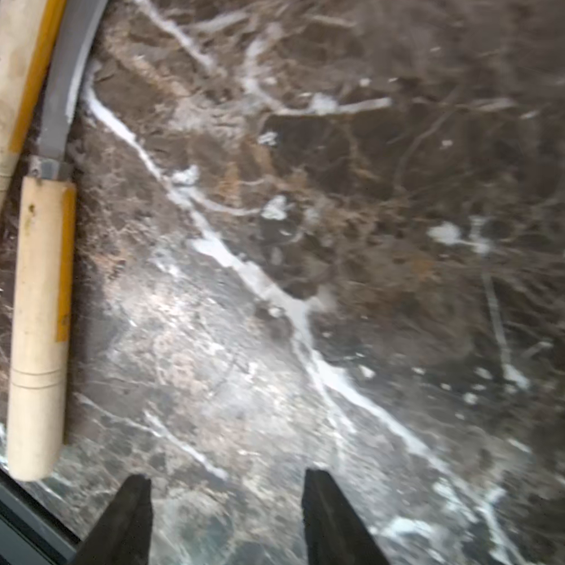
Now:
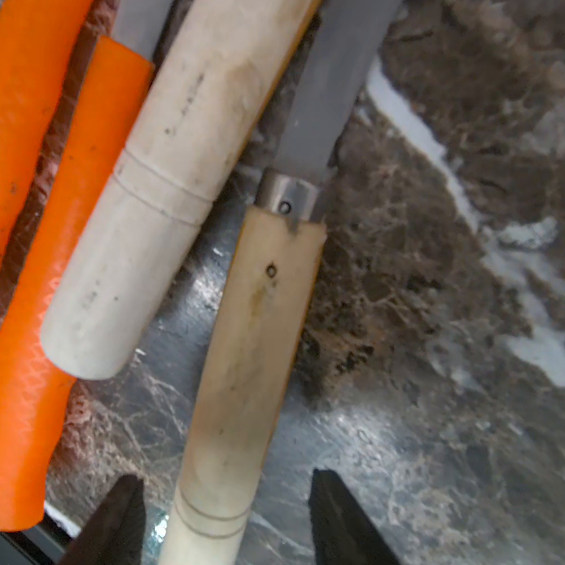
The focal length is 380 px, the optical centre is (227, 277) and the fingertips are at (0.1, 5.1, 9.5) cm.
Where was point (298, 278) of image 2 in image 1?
[48, 210]
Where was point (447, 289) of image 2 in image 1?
[154, 216]
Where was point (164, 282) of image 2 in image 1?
out of view
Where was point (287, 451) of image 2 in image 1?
[92, 343]
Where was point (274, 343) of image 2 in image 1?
[41, 251]
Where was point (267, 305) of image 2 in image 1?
[32, 228]
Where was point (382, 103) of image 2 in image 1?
[99, 114]
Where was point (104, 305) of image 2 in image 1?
out of view
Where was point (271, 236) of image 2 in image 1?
[30, 189]
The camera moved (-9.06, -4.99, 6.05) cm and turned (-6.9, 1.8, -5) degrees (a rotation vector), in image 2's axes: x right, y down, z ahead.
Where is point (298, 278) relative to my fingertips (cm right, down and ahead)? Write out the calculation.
In image 1: (48, 210)
Lens distortion: small
Corrected for the turn = (48, 210) rotated by (6.9, -1.8, 5) degrees = (36, 143)
Parallax in x = 36 - 298 = -262 px
Pixels from centre = 36 - 227 = -191 px
Depth = (focal length * move right - pixels from centre * move ahead) / parallax = (380 * (-9.06) - (-191) * 6.05) / (-262) = (-3442.8 - (-1155.55)) / (-262) = -2287.25 / (-262) = 8.7 cm
Right of the camera = (x - centre x) * depth / focal length = (298 - 227) * 8.7 / 380 = 1.6 cm
Down from the camera = (y - centre y) * depth / focal length = (278 - 277) * 8.7 / 380 = 0.0 cm
From the fingertips = (right, down, depth) - fingertips = (1.6, 0.0, 8.7) - (0.1, 5.1, 9.5) = (1.5, -5.1, -0.8) cm
Would closing now pinch that exact spot? no
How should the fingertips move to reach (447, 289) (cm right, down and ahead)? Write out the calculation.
In image 1: (154, 216)
Lens distortion: small
Corrected for the turn = (154, 216) rotated by (6.9, -1.8, 5) degrees = (147, 160)
Parallax in x = 147 - 447 = -300 px
Pixels from centre = 147 - 227 = -80 px
Depth = (focal length * move right - pixels from centre * move ahead) / parallax = (380 * (-9.06) - (-80) * 6.05) / (-300) = (-3442.8 - (-484)) / (-300) = -2958.8 / (-300) = 9.9 cm
Right of the camera = (x - centre x) * depth / focal length = (447 - 227) * 9.9 / 380 = 5.7 cm
Down from the camera = (y - centre y) * depth / focal length = (289 - 277) * 9.9 / 380 = 0.3 cm
From the fingertips = (right, down, depth) - fingertips = (5.7, 0.3, 9.9) - (0.1, 5.1, 9.5) = (5.6, -4.8, 0.4) cm
Would closing now pinch that exact spot? no
